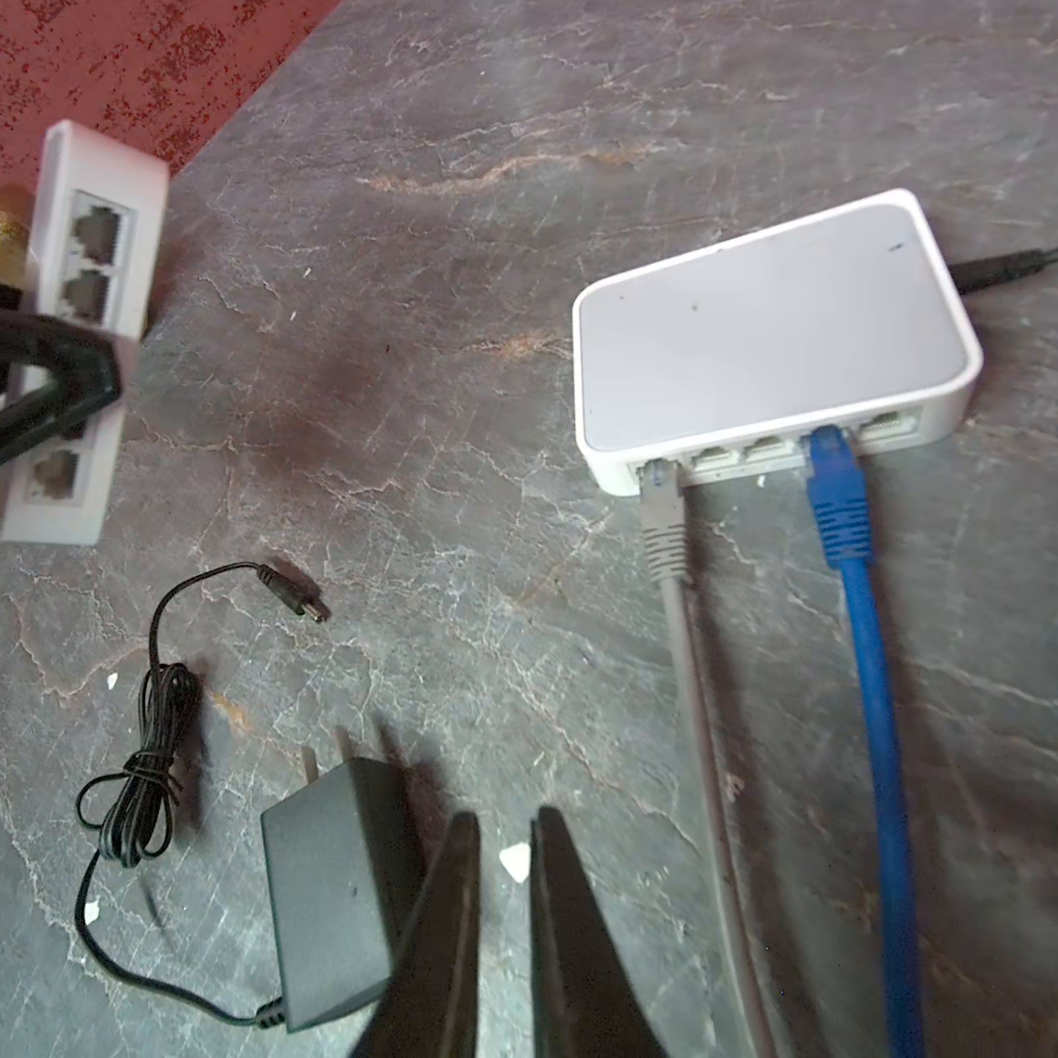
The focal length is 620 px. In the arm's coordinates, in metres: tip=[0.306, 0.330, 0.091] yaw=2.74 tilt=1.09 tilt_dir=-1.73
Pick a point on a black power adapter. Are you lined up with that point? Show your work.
Black power adapter: pixel (338, 835)
Where the gripper would land if lowered straight down: (620, 872)
Gap right in the image ≈ -0.069 m
Gap up in the image ≈ 0.009 m
Image right, in the arm's axes = (cos(yaw), sin(yaw)) = (cos(2.74), sin(2.74)) = (-0.920, 0.391)
Image up, in the arm's axes = (-sin(yaw), cos(yaw)) = (-0.391, -0.920)
Move = gap right × image right + gap up × image up = -0.069 × (-0.920, 0.391) + 0.009 × (-0.391, -0.920) = (0.060, -0.035) m
Target = tip + move = (0.306, 0.330) + (0.060, -0.035) = (0.366, 0.295) m
Length of the move = √(0.060² + (-0.035)²) = 0.069 m
Lined up (within 0.02 m)? 0.069 ≥ 0.02, so no
